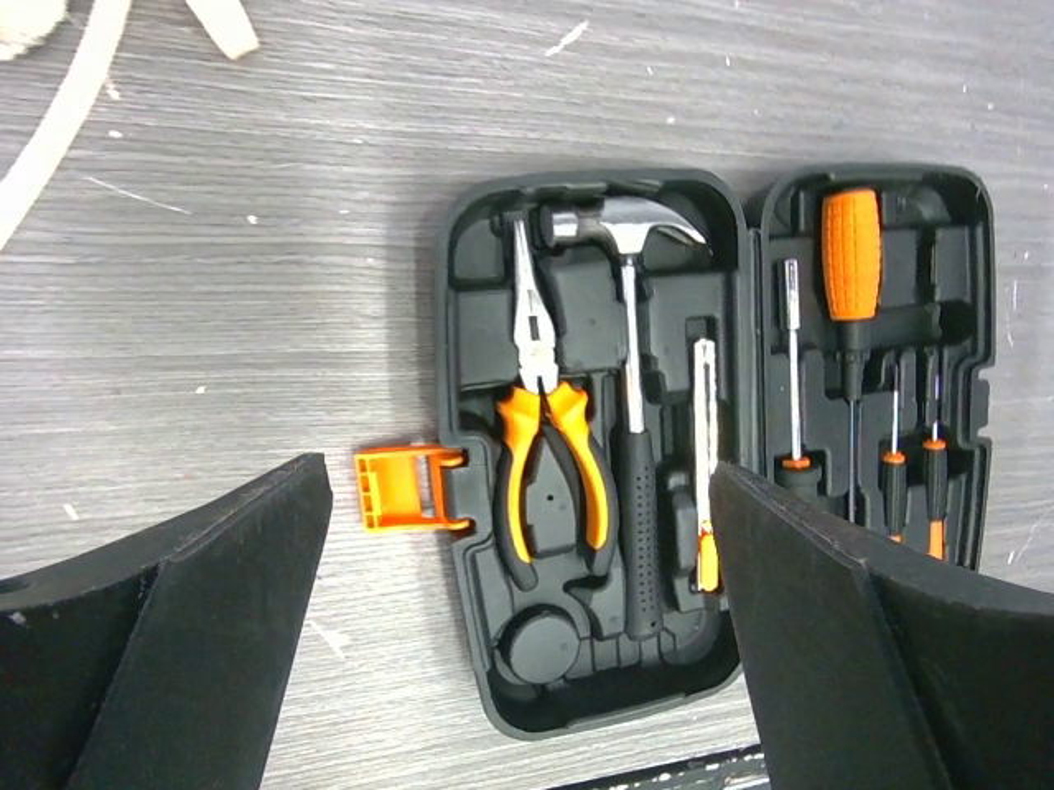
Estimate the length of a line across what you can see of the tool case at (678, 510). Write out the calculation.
Physical size ≈ 25.1 cm
Endpoints: (670, 171), (683, 702)
Size in pixels = √((683 − 670)² + (702 − 171)²) = 531 px
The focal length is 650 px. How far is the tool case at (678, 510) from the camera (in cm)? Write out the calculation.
Distance from the camera = focal length × physical size / size in pixels = 650 × 25.1 / 531 = 30.7 cm
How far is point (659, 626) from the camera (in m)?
0.318
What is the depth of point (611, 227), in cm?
28.0
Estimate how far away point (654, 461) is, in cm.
31.1
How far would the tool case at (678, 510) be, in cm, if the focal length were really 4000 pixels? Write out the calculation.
Distance from the camera = focal length × physical size / size in pixels = 4000 × 25.1 / 531 = 189.1 cm
